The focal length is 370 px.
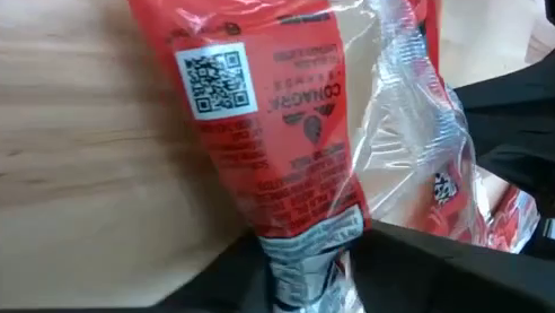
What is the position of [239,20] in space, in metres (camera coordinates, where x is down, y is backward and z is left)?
(-0.027, -0.073, 0.007)

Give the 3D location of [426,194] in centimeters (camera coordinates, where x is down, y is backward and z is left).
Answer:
(1.3, -12.1, -5.0)

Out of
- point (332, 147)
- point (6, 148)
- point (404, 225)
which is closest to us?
point (6, 148)

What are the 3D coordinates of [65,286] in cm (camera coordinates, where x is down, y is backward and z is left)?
(2.8, -7.8, 4.6)

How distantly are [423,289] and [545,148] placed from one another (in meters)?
0.106

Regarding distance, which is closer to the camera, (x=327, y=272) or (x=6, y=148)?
(x=6, y=148)

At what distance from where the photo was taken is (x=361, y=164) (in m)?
0.104

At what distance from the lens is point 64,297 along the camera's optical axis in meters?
0.078

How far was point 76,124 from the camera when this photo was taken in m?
0.074

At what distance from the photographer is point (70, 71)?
0.071 m

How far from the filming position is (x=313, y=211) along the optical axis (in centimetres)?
8.3

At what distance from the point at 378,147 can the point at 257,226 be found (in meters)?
0.047

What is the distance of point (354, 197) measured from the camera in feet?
0.298

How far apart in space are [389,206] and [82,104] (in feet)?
0.281

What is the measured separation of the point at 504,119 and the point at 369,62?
0.245 feet

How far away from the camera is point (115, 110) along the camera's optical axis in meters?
0.079

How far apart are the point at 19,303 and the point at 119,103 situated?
0.046 metres

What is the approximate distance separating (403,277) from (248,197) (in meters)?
0.035

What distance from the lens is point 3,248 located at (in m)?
0.068

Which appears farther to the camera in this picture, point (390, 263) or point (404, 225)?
point (404, 225)

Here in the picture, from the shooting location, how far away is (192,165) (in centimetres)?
9.7

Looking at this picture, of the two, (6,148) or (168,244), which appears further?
(168,244)

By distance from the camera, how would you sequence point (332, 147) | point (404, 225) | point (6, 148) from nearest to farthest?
point (6, 148) → point (332, 147) → point (404, 225)
